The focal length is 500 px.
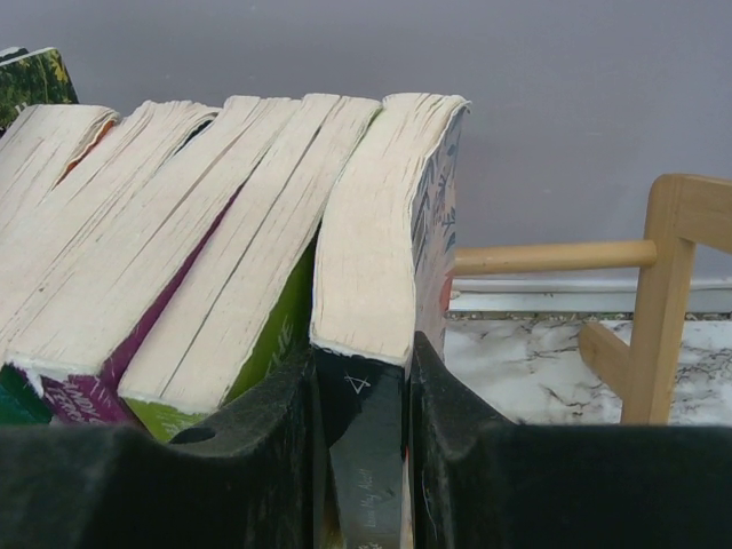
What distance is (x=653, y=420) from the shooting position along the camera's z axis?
0.883ft

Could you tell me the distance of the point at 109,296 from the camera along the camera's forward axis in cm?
11.5

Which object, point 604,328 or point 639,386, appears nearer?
point 639,386

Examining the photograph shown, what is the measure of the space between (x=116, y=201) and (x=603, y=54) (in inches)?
9.16

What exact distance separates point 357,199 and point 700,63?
8.67 inches

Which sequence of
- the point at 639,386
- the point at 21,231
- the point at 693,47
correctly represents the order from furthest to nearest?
the point at 639,386
the point at 693,47
the point at 21,231

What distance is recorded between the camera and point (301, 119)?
0.178 meters

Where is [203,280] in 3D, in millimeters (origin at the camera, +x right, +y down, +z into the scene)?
(-40, 2, 123)

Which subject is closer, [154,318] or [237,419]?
[237,419]

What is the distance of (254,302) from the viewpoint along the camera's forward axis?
0.119m

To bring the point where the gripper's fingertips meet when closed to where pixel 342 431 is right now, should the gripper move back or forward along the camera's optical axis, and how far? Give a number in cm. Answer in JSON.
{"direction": "back", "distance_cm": 3.2}

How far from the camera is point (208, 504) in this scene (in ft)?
0.167

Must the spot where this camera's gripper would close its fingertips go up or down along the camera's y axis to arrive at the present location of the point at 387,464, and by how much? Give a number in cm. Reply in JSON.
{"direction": "down", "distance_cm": 2.6}

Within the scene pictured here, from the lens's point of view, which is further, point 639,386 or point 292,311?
point 639,386

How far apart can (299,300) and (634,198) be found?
268mm

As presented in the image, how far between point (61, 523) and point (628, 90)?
0.971ft

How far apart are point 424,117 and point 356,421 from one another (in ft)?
0.325

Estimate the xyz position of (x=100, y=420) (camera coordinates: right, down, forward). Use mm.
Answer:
(-58, 32, 110)

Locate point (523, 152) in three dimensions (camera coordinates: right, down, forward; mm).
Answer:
(92, -72, 287)

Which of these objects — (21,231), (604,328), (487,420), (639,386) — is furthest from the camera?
(604,328)

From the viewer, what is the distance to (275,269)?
4.95 inches

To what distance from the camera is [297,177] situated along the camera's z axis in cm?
15.2

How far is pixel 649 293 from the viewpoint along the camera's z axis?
10.53 inches

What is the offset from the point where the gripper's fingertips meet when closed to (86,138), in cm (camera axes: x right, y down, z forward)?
(-9.2, -6.4, 1.6)

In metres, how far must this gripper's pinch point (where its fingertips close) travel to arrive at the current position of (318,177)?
0.051

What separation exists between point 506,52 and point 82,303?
0.224 m

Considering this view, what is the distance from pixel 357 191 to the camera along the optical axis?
13.8 cm
